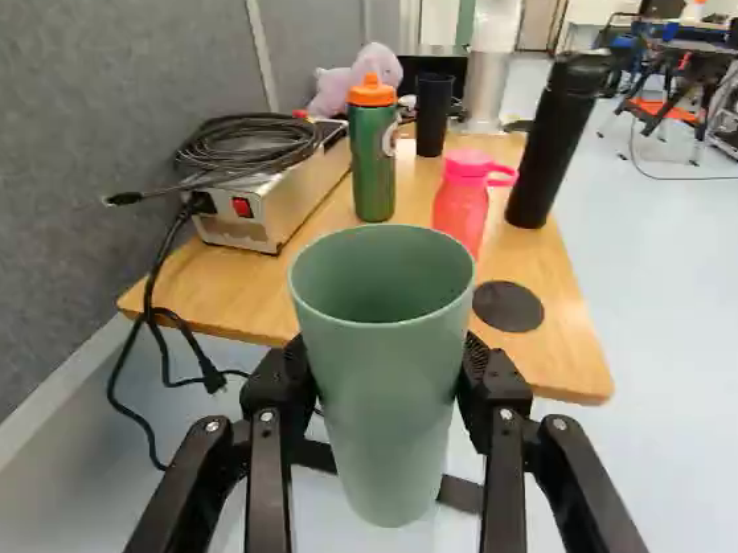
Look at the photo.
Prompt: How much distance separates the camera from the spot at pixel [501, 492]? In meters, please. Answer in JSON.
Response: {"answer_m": 0.093}

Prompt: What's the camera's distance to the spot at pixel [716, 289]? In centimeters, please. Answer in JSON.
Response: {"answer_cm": 135.4}

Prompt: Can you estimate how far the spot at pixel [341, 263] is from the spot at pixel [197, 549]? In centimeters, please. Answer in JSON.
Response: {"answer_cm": 11.3}

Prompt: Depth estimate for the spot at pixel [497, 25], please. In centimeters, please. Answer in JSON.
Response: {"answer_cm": 79.1}

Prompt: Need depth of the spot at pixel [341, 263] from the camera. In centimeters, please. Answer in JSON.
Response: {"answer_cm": 15.2}

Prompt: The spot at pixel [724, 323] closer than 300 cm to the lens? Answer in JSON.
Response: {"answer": true}

